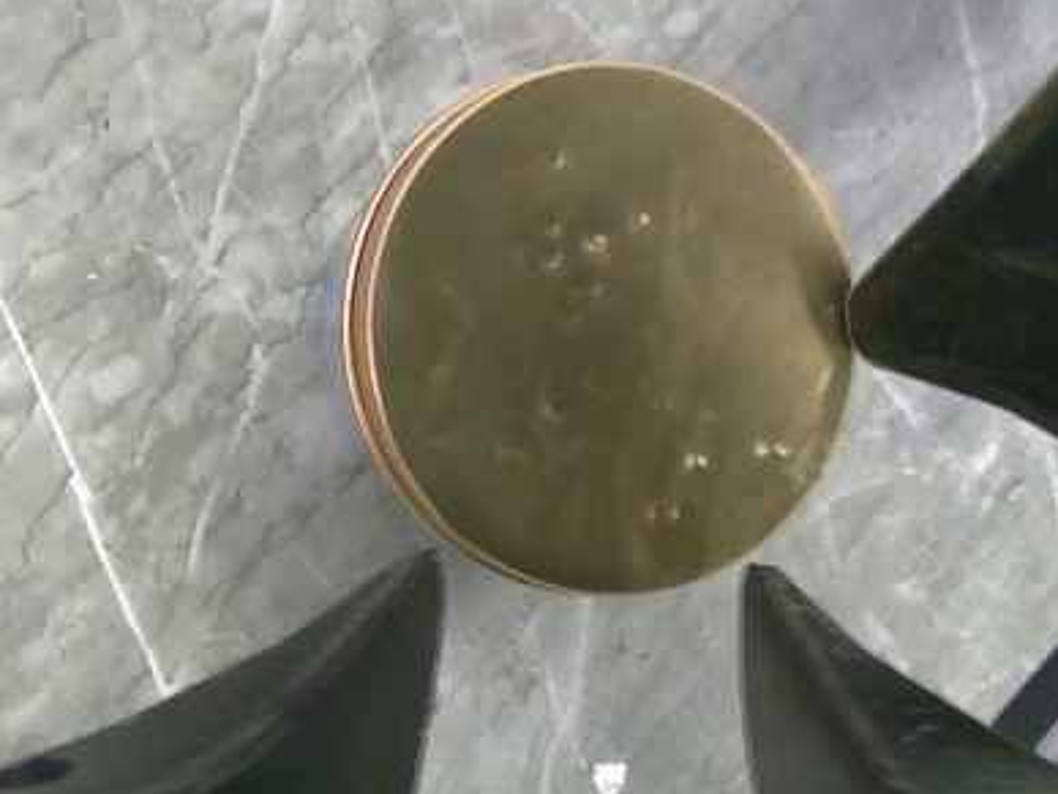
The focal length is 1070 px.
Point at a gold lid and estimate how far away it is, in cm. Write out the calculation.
Position in the image: (598, 345)
Endpoints: (595, 64), (595, 590)
Size in the image = 590 - 64 = 526 px
True size ≈ 7.9 cm
Distance = focal length * true size / size in the image = 1070 * 7.9 / 526 = 16.1 cm
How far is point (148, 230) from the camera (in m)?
0.198
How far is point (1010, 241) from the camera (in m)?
0.136
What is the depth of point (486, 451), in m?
0.156
